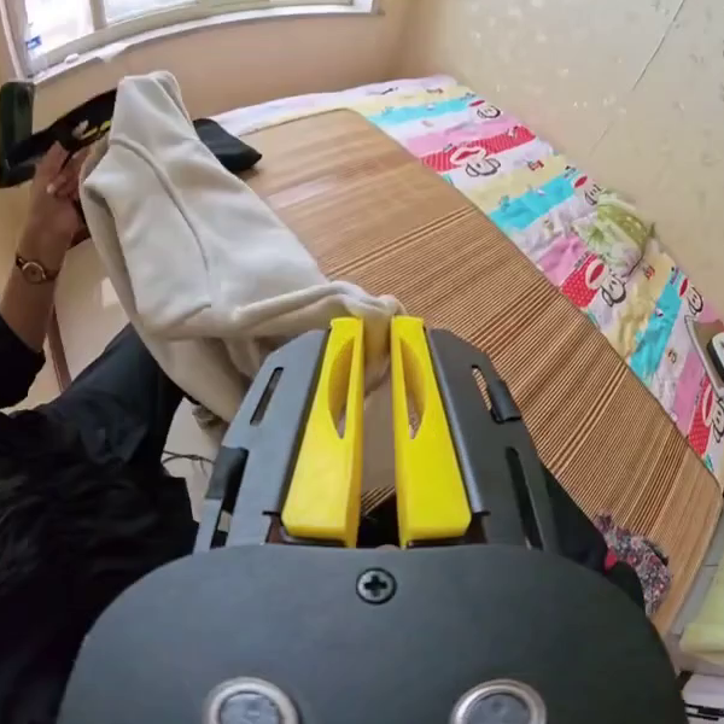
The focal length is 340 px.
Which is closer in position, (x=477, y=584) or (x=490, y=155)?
(x=477, y=584)

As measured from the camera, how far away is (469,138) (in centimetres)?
111.8

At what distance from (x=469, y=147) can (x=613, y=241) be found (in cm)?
64.2

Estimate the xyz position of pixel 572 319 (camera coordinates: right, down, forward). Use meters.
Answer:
(0.572, -0.105, 0.812)

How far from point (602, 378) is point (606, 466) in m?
0.229

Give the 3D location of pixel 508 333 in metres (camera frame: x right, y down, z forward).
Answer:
(0.348, -0.062, 0.759)

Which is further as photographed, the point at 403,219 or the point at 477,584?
the point at 403,219

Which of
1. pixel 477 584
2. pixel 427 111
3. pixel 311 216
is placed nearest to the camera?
pixel 477 584

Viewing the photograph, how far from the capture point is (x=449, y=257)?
0.830 meters

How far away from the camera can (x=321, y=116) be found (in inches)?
40.45

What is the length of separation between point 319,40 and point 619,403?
76.31 inches

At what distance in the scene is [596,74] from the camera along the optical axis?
842 mm

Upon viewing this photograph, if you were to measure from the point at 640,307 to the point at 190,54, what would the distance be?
1979mm

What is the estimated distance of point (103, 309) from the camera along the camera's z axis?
1.174 metres

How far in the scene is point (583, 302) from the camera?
85.2 centimetres

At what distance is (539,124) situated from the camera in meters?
1.189

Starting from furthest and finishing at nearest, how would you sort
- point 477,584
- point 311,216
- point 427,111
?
1. point 427,111
2. point 311,216
3. point 477,584

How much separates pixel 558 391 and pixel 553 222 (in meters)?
0.636

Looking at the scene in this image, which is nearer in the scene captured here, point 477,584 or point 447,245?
point 477,584

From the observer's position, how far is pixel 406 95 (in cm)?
120.1

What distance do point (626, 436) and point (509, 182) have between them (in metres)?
0.906

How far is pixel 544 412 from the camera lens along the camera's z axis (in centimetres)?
68.8

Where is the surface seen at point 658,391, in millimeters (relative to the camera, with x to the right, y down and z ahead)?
(858, 110, 765)
